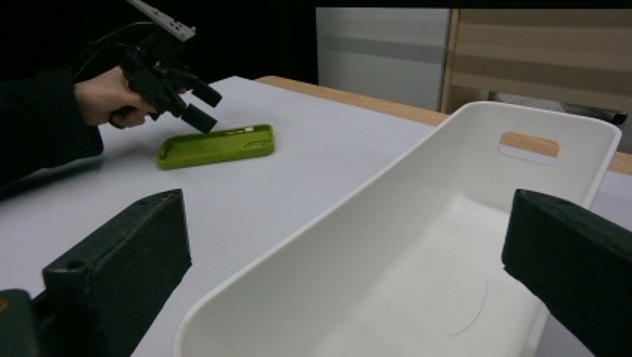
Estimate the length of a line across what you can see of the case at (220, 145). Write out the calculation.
True span ≈ 15.4 cm
Opposite edges: (157, 155), (274, 138)
Span in the image = √((274 − 157)² + (155 − 138)²) = 118 px
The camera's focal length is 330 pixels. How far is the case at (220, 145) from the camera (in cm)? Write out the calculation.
Distance = focal length × true span / span in the image = 330 × 15.4 / 118 = 43.1 cm
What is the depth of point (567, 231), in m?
0.072
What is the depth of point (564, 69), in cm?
116.4
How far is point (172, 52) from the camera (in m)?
0.407
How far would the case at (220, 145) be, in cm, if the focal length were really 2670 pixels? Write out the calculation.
Distance = focal length × true span / span in the image = 2670 × 15.4 / 118 = 348.5 cm
